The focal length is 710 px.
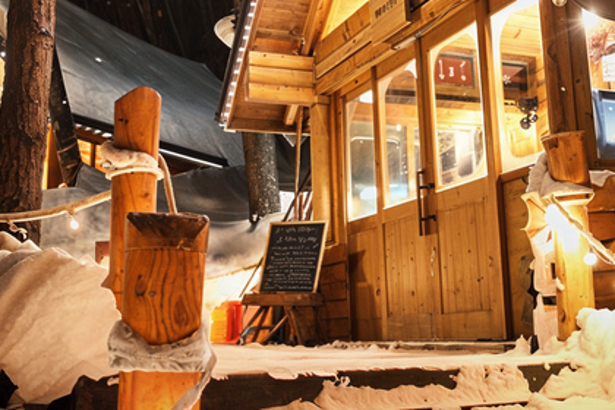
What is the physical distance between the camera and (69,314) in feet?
10.5

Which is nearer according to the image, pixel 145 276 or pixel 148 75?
pixel 145 276

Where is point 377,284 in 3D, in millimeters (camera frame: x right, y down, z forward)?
(778, 883, 7970)

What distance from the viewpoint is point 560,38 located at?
5383mm

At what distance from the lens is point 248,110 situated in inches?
403

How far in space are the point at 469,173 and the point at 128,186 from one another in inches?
149

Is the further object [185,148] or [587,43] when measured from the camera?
[185,148]

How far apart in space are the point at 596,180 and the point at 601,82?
5.30 feet

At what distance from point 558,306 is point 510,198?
5.11 feet

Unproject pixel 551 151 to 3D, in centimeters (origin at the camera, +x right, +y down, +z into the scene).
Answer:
(153, -34, 440)

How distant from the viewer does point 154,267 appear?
205 cm

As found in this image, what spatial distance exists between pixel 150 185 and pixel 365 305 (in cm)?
501

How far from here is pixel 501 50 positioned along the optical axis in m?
6.22

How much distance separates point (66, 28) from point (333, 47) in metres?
8.25

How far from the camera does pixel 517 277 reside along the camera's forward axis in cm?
575

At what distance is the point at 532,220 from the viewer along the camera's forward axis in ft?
15.8

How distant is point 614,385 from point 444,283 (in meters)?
2.88

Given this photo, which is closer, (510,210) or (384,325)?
(510,210)

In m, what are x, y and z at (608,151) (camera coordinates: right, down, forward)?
(2.36, -0.42, 5.49)

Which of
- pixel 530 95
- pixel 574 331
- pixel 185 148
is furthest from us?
pixel 185 148

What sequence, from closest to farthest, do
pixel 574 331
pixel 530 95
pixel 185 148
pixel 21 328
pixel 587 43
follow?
pixel 21 328
pixel 574 331
pixel 587 43
pixel 530 95
pixel 185 148

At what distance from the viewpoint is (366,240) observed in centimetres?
820

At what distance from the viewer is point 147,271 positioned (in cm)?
204
